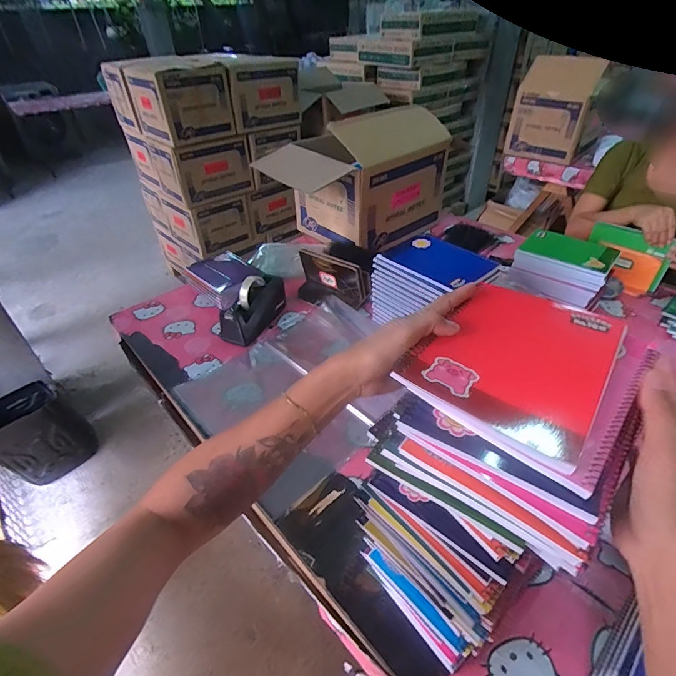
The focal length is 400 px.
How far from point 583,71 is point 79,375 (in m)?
3.219

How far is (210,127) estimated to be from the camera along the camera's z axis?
7.307ft

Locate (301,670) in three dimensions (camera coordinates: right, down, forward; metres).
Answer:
(-0.114, 1.038, 1.248)

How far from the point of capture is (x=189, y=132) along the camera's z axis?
2174mm

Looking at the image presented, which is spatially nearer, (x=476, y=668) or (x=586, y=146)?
(x=476, y=668)

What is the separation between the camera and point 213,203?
246.9cm

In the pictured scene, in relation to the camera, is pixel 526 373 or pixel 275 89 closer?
pixel 526 373

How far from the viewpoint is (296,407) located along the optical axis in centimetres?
38.9

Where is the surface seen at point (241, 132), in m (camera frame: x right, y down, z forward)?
(-0.576, -1.229, 2.388)

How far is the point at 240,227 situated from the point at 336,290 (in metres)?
1.759

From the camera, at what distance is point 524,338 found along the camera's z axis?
387mm

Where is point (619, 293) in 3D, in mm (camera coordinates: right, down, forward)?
(806, -128, 1146)

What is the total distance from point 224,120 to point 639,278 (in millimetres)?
2170

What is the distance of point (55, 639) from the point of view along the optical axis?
0.803ft

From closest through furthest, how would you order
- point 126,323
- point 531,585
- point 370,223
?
point 531,585 → point 126,323 → point 370,223

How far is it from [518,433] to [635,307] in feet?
3.430

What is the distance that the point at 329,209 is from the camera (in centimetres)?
140.6

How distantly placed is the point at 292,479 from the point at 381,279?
17.99 inches

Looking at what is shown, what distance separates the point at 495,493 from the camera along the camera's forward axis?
31.1 cm

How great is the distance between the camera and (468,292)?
431 mm

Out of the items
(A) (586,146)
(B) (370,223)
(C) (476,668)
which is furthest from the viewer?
(A) (586,146)

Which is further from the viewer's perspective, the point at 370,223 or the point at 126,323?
the point at 370,223
